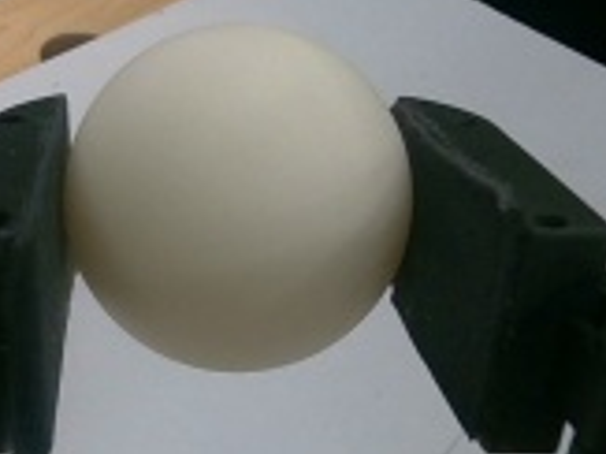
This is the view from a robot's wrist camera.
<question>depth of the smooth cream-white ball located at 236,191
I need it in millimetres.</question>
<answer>About 97 millimetres.</answer>
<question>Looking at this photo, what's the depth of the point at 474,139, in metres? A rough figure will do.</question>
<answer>About 0.10 metres.</answer>
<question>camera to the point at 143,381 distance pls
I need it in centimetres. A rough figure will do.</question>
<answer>About 32 centimetres.</answer>
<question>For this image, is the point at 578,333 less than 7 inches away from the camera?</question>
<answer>Yes.</answer>
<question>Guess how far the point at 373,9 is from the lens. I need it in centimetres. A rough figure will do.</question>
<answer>About 57 centimetres.</answer>
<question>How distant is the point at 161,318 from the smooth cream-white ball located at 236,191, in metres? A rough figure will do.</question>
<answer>About 0.02 metres.</answer>
